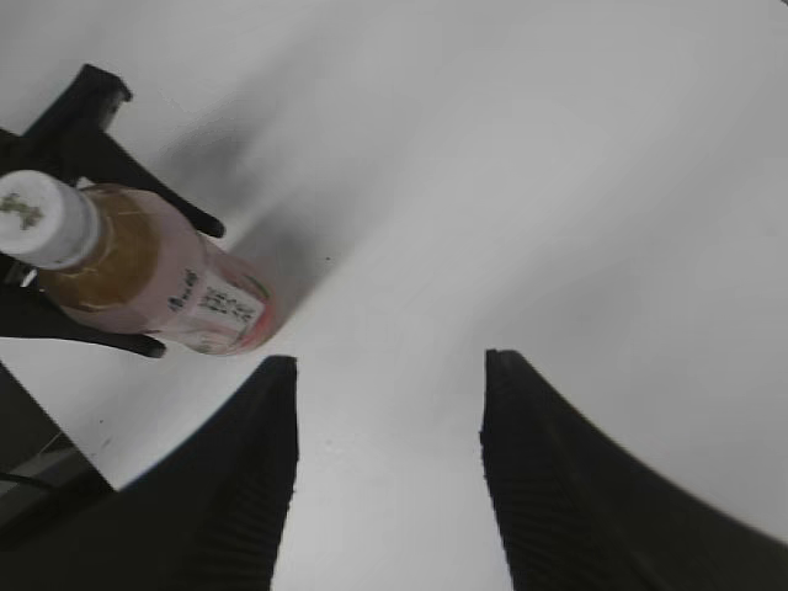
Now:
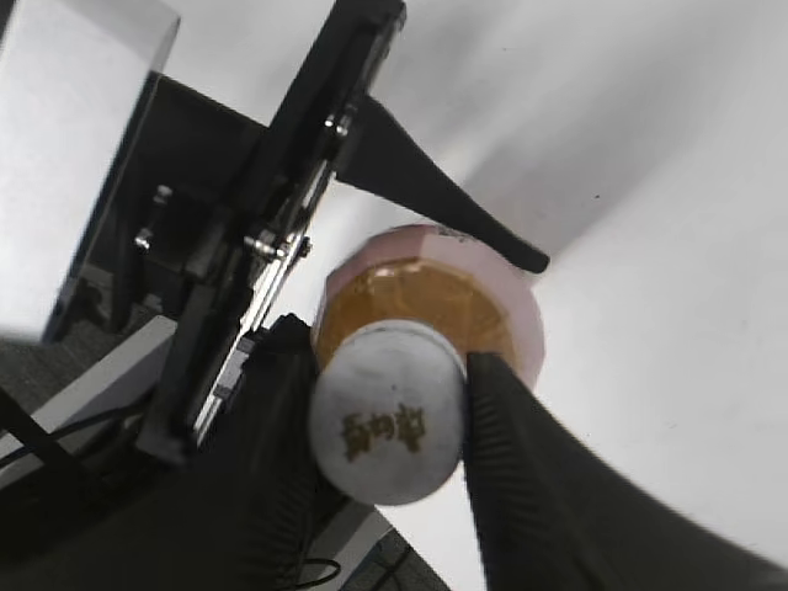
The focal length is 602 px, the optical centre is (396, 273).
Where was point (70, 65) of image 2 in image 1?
out of view
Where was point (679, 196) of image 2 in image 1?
[380, 248]
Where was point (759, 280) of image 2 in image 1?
[439, 302]
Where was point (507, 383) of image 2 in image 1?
on the gripper
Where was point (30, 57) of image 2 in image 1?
out of view
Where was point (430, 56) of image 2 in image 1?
[208, 162]
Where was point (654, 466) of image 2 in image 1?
[383, 460]
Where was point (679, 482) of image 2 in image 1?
[402, 472]
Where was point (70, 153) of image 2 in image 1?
out of view
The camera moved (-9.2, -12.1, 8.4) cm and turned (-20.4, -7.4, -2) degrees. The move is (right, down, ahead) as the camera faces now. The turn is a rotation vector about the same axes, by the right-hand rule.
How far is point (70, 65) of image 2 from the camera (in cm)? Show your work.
Match in image 1: out of view, so can't triangulate
Estimated depth ≈ 9.0 cm
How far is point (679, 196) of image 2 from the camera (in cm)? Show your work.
Match in image 1: (380, 248)
Lens distortion: small
Without the rotation = (380, 248) rotated by (20.4, 7.4, 2) degrees = (466, 20)
Shift in x = 466 - 679 = -213 px
Pixels from centre = 466 - 396 = 70 px
Depth = (focal length * move right - pixels from centre * move ahead) / shift = (602 * (-9.2) - 70 * 8.4) / (-213) = (-5538.4 - 588) / (-213) = -6126.4 / (-213) = 28.8 cm
